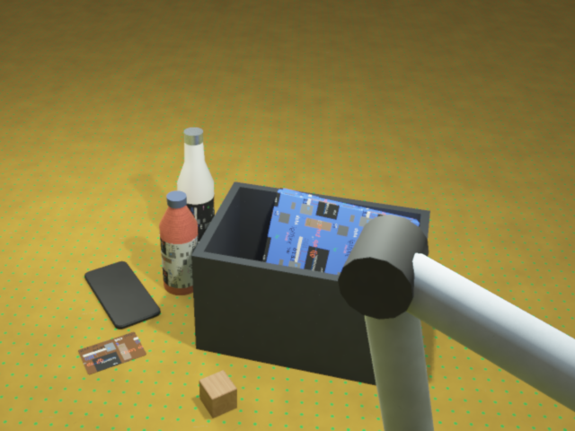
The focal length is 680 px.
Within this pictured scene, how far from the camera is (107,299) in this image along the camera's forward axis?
1051mm

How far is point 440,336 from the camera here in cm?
102.7

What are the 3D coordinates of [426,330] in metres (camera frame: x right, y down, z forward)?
(0.210, 0.175, 1.036)

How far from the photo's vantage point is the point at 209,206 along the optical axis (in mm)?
1111

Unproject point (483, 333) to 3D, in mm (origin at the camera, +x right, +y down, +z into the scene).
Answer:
(135, 81, 471)

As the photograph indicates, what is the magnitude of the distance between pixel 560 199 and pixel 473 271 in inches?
13.21

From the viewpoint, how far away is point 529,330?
46.5cm

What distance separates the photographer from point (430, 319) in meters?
0.49

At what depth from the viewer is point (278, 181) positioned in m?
1.39

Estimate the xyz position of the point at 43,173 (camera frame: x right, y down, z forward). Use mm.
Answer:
(-505, -86, 1381)

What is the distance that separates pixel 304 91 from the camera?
1.79 m

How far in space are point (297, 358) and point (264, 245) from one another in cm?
21.6

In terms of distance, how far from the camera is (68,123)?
158.0 cm

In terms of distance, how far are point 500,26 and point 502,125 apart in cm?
80.0

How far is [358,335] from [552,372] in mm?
453

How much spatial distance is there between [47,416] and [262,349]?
0.979ft

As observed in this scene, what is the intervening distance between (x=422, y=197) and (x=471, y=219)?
110 millimetres

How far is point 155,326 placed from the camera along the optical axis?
1017mm
